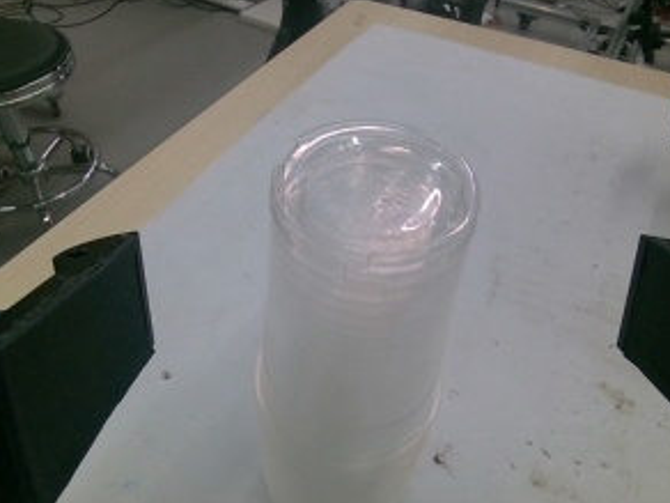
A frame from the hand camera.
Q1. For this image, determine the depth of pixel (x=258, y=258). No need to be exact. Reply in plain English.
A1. It's about 34cm away.

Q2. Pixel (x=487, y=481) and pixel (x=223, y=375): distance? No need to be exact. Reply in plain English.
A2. Estimated: 15cm.

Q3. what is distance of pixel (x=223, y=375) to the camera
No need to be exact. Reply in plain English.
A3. The depth is 28cm.

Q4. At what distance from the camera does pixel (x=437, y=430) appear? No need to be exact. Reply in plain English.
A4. Depth: 27cm.

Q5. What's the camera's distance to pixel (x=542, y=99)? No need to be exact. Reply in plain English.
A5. I'd say 52cm.

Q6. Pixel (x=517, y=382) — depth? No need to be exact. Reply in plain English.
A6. 29cm or so.

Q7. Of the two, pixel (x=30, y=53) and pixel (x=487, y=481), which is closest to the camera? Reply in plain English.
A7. Pixel (x=487, y=481) is in front.

